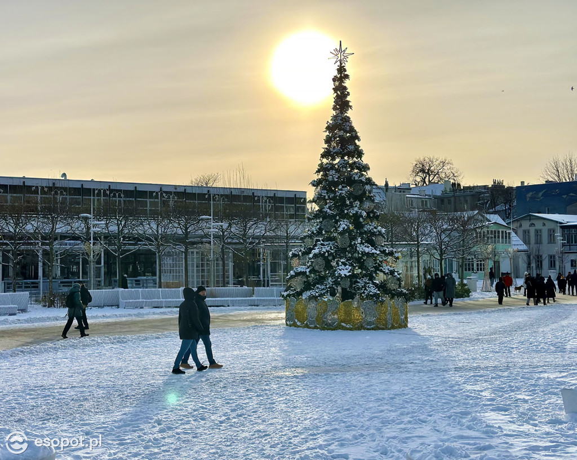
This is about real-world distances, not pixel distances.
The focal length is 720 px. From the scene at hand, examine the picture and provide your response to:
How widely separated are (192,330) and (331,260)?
29.7 feet

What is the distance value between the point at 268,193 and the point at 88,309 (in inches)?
1508

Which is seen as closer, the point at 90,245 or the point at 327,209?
the point at 327,209

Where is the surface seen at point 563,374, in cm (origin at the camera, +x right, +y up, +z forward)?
(446, -233, 1161)

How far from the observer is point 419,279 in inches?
1422

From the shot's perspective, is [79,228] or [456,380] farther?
[79,228]

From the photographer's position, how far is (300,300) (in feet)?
68.3

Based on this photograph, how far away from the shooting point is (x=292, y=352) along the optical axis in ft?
49.9

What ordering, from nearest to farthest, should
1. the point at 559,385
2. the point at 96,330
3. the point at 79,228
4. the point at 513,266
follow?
the point at 559,385, the point at 96,330, the point at 79,228, the point at 513,266

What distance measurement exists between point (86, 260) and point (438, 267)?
28683mm

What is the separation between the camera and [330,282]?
67.6 ft

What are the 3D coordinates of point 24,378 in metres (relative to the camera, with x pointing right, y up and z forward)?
(-4.43, -2.49, 12.00)

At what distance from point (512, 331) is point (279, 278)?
27303 millimetres

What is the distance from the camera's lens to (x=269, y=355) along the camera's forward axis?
14.5 metres

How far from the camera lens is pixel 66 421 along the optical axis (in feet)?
28.6

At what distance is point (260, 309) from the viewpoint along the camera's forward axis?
28.7m

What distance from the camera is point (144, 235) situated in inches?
1597

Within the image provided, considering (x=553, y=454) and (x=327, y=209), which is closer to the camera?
(x=553, y=454)

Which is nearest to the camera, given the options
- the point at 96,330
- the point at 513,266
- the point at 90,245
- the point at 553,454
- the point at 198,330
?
the point at 553,454

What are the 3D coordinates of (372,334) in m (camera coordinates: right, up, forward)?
(2.22, -2.75, 18.83)

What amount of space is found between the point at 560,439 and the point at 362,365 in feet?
19.4

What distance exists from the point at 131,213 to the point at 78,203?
14.0 m

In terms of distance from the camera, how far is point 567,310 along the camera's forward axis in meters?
27.8
